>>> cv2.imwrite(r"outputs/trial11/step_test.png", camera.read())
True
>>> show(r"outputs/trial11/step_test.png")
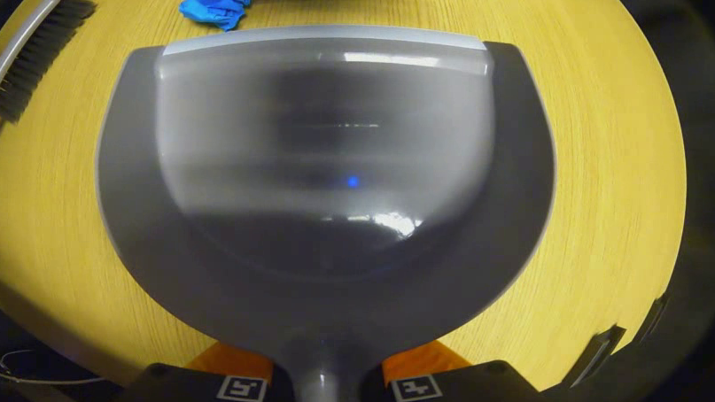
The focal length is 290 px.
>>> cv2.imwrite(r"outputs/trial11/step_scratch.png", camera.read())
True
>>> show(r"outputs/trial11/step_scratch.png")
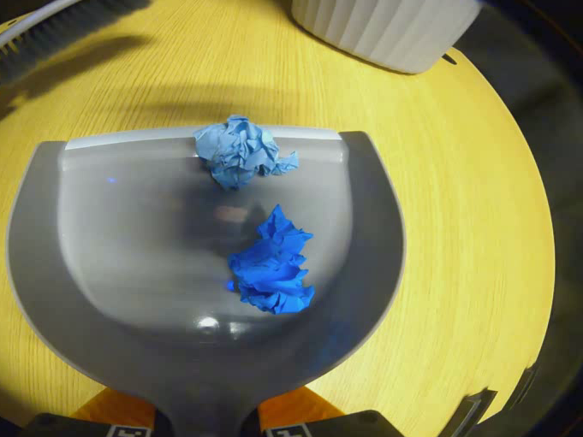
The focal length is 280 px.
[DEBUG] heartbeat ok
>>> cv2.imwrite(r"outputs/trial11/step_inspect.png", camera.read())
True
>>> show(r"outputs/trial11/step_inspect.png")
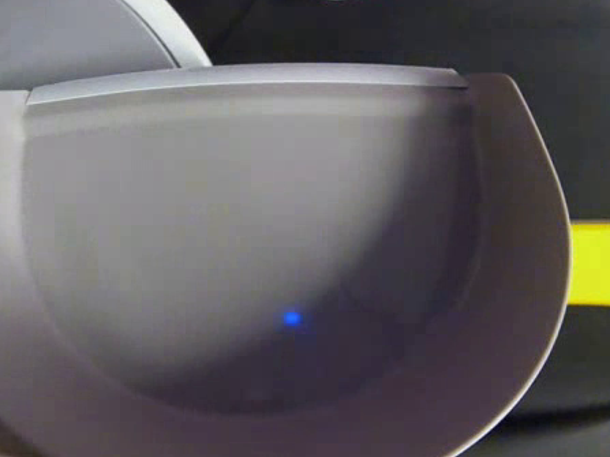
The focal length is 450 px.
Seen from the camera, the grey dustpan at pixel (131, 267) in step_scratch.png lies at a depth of 12.5 centimeters.
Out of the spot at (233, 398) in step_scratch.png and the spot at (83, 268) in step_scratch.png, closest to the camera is the spot at (233, 398) in step_scratch.png.
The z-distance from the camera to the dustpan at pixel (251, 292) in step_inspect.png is 13.8 centimeters.
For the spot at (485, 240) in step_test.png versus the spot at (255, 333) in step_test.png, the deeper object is the spot at (485, 240) in step_test.png.
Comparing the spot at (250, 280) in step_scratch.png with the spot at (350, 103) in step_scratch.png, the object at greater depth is the spot at (350, 103) in step_scratch.png.
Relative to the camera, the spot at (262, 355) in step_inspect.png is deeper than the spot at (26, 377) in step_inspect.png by 3.4 centimeters.
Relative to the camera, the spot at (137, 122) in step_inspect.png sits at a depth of 13.9 centimeters.
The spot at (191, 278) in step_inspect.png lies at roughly 13.7 centimeters from the camera.
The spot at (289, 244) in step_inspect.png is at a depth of 14.2 centimeters.
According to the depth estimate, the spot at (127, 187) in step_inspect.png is 13.8 centimeters from the camera.
